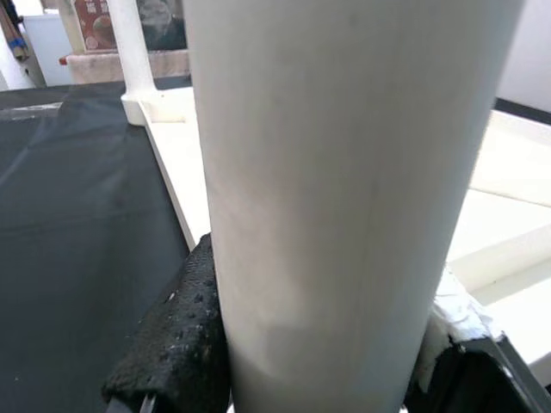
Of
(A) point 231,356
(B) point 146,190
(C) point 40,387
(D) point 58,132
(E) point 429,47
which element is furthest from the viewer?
(D) point 58,132

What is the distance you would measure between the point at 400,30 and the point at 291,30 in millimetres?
13

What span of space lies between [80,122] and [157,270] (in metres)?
0.405

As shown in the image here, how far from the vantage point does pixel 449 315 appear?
0.061 metres

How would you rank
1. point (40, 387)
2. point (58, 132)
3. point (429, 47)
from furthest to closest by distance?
point (58, 132), point (40, 387), point (429, 47)

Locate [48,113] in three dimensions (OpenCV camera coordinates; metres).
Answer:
(-0.379, -0.160, 0.585)

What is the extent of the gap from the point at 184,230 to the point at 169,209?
4.6cm

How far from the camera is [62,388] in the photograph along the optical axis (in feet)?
0.556

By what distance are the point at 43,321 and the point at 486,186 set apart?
13.45 inches

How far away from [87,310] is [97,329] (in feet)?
0.067

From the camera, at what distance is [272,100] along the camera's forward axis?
0.048m

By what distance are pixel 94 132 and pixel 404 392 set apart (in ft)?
1.719

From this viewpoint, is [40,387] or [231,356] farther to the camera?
[40,387]

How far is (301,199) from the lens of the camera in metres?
0.052

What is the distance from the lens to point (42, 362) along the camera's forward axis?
0.183m

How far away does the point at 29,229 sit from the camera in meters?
0.294

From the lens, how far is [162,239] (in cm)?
27.1

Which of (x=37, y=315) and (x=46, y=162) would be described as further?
(x=46, y=162)

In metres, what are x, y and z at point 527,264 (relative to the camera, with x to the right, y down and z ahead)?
(0.154, 0.034, 0.214)

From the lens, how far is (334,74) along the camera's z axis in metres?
0.044

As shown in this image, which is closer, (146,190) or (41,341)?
(41,341)

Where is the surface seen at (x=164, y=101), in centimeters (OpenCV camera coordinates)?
(-15.7, -15.2, 49.5)

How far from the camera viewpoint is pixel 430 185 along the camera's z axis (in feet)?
0.170
